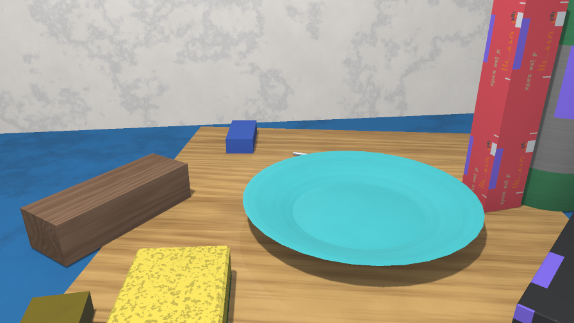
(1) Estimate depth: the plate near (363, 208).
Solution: 42.2 cm.
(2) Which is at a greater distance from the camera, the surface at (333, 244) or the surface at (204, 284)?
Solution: The surface at (333, 244).
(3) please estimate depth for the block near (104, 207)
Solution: 36.6 cm.
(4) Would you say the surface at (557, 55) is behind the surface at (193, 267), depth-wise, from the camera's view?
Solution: Yes.
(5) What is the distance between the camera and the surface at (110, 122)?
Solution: 86.1 cm.
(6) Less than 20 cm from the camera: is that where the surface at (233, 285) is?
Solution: No.
